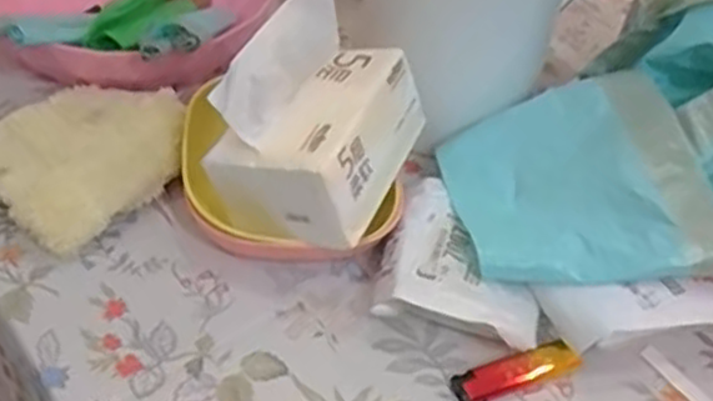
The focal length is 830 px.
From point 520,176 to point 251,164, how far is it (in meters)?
0.179

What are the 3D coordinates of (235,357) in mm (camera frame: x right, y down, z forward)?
(-69, 90, 476)

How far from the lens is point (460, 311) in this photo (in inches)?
18.84

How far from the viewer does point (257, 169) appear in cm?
47.9

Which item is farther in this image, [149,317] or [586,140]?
[586,140]

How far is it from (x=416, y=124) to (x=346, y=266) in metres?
0.106

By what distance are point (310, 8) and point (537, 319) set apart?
23.0 centimetres

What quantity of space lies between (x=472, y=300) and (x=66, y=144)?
0.899 feet

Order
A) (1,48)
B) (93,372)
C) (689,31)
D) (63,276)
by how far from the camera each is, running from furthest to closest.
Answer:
(1,48) > (689,31) > (63,276) > (93,372)

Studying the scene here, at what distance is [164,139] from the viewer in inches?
21.26

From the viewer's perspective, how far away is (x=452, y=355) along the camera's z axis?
496mm

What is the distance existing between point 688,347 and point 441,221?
17.1 cm

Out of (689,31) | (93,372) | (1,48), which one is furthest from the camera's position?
(1,48)

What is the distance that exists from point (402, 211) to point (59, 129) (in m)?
0.229

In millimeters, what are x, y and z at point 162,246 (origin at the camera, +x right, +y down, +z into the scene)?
(-124, 30, 528)

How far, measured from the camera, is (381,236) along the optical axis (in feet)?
1.744

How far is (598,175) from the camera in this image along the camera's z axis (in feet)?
1.731

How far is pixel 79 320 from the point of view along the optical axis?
47.8cm

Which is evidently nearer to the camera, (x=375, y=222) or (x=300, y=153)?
(x=300, y=153)

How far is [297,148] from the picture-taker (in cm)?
47.8

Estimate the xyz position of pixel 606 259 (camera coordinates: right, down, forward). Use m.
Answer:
(0.147, 0.034, 0.500)

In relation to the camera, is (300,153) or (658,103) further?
(658,103)

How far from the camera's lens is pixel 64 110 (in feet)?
1.767
